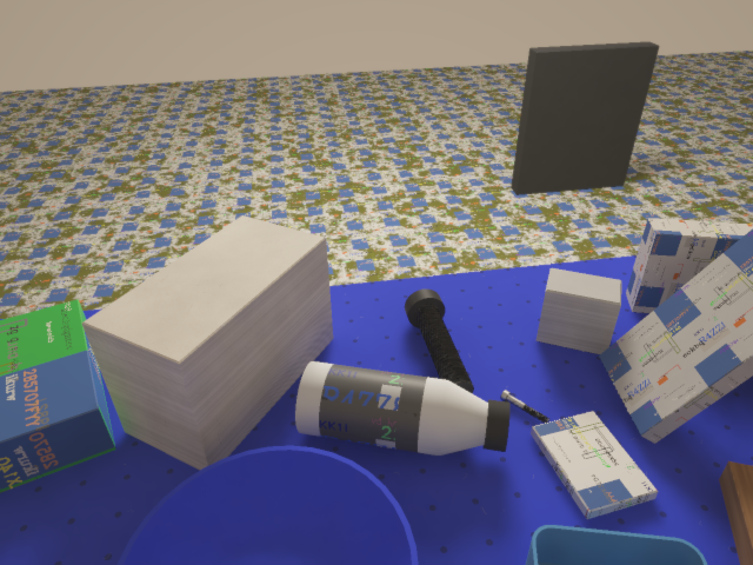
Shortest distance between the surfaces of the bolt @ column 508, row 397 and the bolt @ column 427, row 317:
22 mm
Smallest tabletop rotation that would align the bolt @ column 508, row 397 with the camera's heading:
45 deg
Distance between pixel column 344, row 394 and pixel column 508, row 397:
121 mm
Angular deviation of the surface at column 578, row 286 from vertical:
90 deg
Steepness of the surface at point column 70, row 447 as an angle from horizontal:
90 deg
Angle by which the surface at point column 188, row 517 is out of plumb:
38 deg
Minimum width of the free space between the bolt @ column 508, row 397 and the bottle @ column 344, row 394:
27 mm
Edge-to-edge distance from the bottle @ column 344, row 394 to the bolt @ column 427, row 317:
5 mm
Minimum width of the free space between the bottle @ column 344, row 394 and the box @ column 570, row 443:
19 mm
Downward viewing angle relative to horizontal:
35 deg
